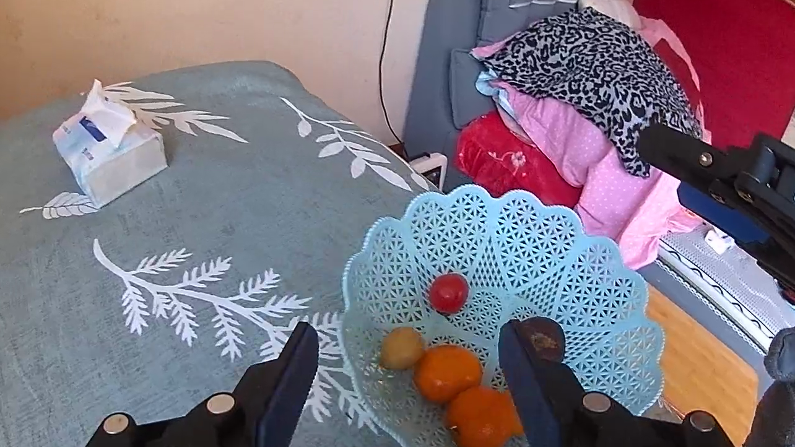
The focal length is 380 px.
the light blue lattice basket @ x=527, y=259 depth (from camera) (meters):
0.30
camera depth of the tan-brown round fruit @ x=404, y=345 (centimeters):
22
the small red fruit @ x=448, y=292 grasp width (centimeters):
3
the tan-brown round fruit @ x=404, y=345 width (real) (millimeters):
26
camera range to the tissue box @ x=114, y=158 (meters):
0.27
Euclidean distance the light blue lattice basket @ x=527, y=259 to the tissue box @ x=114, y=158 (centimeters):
37
